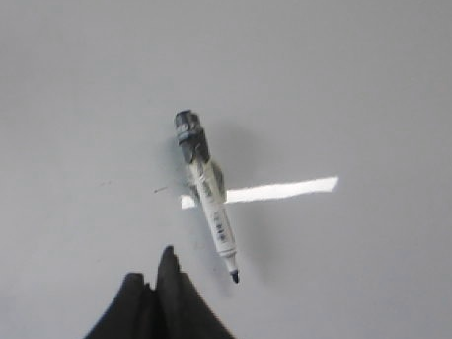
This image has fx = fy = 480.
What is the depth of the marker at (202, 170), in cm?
36.7
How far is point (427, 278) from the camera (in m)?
0.38
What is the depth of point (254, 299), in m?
0.38
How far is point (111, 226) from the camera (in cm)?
38.7
